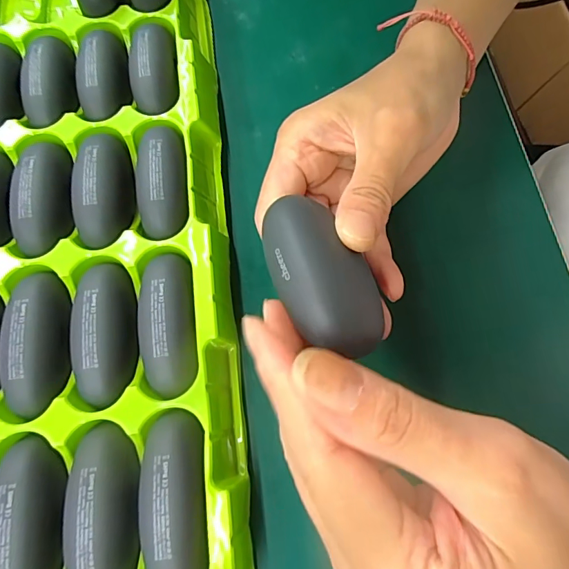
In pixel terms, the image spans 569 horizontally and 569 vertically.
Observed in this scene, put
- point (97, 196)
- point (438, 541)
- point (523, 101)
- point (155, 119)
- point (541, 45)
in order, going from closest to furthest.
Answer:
point (438, 541), point (97, 196), point (155, 119), point (541, 45), point (523, 101)

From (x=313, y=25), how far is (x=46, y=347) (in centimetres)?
26.4

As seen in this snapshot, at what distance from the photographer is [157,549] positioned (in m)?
0.167

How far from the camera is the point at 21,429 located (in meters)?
0.189

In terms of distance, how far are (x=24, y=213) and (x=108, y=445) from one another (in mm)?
118

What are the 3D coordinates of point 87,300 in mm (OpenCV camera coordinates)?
(-90, 6, 197)

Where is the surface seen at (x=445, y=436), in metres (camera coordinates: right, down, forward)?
(0.042, 0.040, 0.114)

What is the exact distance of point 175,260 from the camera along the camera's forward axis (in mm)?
207

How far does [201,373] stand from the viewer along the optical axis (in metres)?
0.193

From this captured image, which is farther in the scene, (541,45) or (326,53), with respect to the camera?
(541,45)

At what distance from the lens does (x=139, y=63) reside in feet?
0.761

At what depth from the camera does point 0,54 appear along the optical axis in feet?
0.801

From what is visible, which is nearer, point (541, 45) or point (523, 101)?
point (541, 45)

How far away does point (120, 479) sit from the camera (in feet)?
0.597

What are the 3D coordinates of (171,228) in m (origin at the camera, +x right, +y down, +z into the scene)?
(-0.056, -0.028, 0.211)

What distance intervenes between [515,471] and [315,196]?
0.135m

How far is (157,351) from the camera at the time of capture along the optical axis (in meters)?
0.191

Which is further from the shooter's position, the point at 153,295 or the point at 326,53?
the point at 326,53

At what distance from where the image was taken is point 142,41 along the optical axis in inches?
9.23

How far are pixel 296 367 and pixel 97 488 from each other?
116 mm

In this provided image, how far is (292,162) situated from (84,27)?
0.171m

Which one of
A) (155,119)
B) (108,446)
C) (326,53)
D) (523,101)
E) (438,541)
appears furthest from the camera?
(523,101)

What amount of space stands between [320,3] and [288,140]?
0.188 metres
